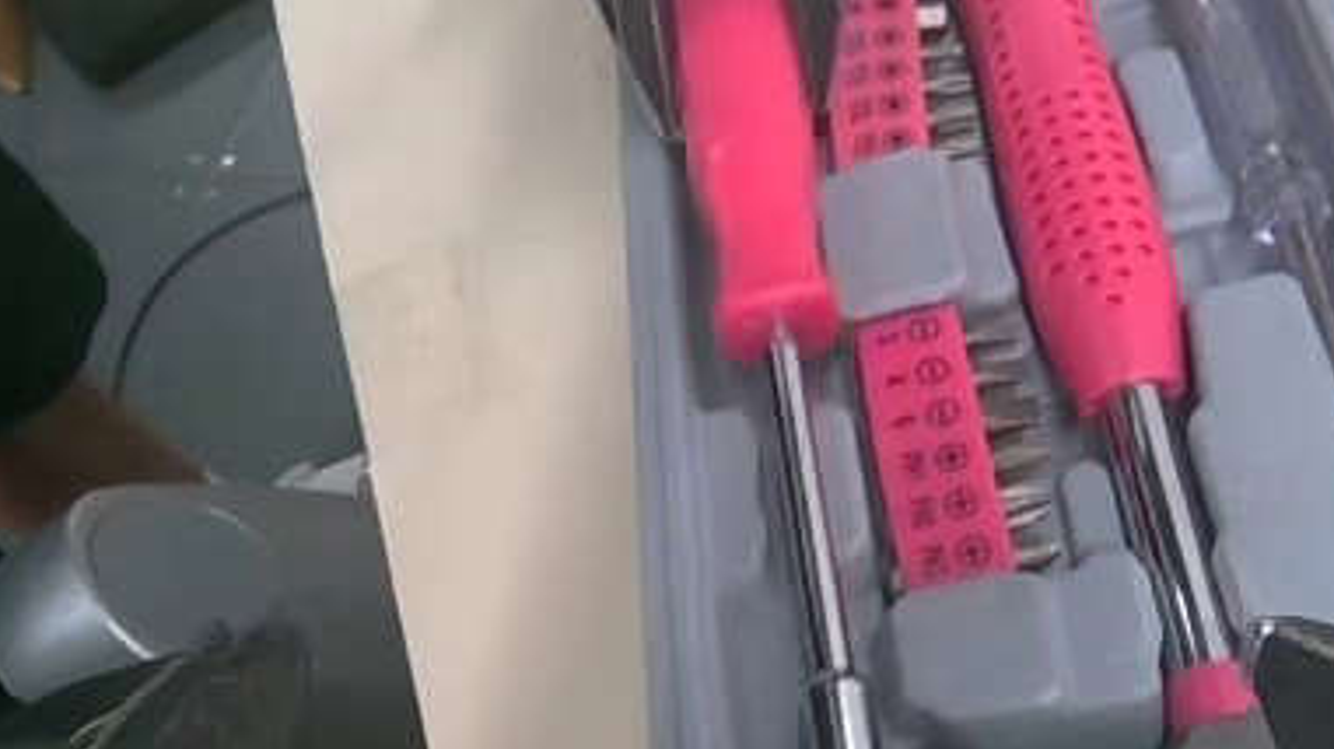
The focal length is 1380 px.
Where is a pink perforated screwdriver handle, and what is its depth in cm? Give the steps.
Location: (1094, 257)
Opposite edges: (1000, 177), (1135, 144)
Size in pixels = √((1135 − 1000)² + (177 − 144)²) = 139 px
Real size ≈ 2.1 cm
Distance = focal length × real size ÷ size in pixels = 1380 × 2.1 ÷ 139 = 20.8 cm
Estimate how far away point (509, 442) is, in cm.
24.1
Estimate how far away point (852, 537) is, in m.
0.202
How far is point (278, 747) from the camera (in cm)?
9.4
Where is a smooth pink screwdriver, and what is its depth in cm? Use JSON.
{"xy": [744, 110], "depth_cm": 22.0}
